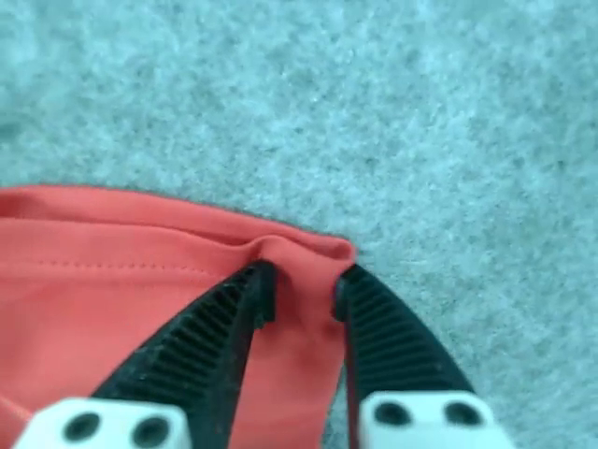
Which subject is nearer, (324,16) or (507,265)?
(324,16)

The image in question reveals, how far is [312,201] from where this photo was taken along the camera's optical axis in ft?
0.376

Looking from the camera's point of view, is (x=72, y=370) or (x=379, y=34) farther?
(x=72, y=370)

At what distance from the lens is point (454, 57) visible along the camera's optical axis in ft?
0.332

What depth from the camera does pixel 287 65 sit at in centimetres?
10.0

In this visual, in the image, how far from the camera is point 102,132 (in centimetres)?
10.5

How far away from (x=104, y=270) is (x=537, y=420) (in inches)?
6.17

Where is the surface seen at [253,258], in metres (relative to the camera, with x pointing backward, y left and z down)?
(-0.119, 0.011, 0.011)

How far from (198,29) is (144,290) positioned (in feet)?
0.235

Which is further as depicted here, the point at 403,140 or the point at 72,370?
the point at 72,370

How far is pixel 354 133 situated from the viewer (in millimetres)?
107

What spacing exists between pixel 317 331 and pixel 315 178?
48mm

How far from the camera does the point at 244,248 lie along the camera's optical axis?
0.117 metres

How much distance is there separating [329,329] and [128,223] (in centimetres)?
6.5

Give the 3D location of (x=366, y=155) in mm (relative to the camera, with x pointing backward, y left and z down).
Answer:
(-110, -19, -17)

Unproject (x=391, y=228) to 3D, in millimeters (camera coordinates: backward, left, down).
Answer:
(-119, -27, 3)

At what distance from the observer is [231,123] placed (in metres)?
0.105

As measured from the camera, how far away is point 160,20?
0.095 metres

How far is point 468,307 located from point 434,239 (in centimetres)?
2.7

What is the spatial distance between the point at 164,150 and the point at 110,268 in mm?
38

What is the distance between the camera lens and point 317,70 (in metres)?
0.101
